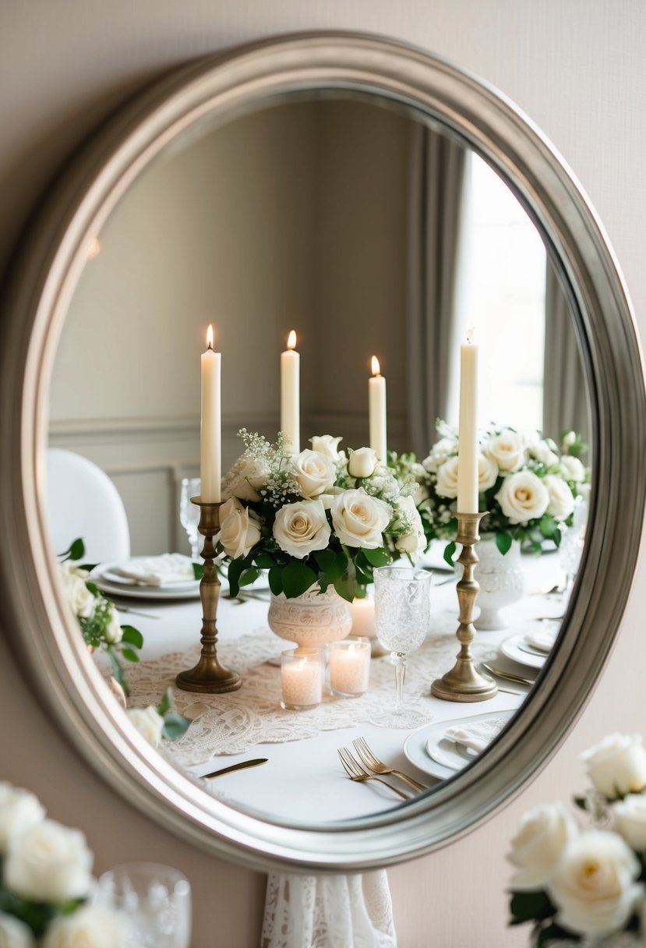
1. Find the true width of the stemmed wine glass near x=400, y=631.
0.06 m.
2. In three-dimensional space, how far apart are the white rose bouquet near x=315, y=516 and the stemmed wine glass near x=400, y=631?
0.18 m.
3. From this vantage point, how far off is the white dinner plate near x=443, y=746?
1.67 m.
